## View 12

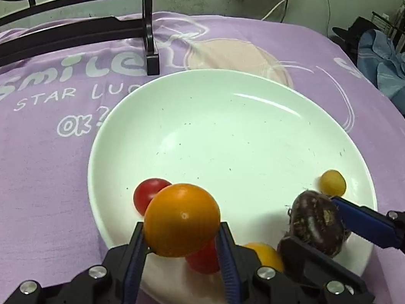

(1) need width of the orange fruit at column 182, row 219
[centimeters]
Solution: 3.6 centimeters
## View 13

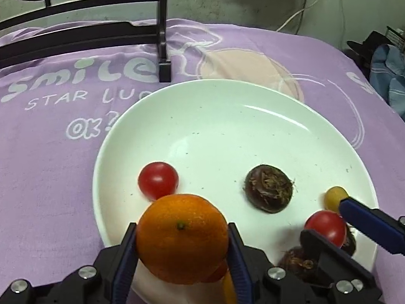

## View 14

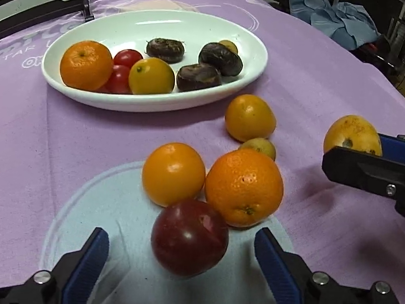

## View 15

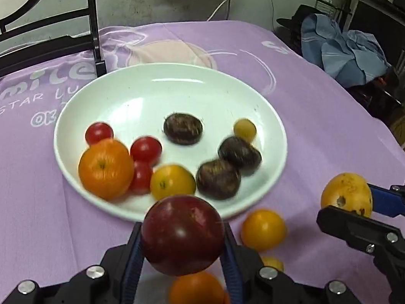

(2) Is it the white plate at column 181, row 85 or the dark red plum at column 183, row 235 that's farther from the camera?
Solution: the white plate
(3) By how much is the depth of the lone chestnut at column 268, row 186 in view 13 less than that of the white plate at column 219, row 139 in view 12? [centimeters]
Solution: 5.0 centimeters
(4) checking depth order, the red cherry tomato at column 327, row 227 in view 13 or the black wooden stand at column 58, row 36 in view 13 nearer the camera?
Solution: the red cherry tomato
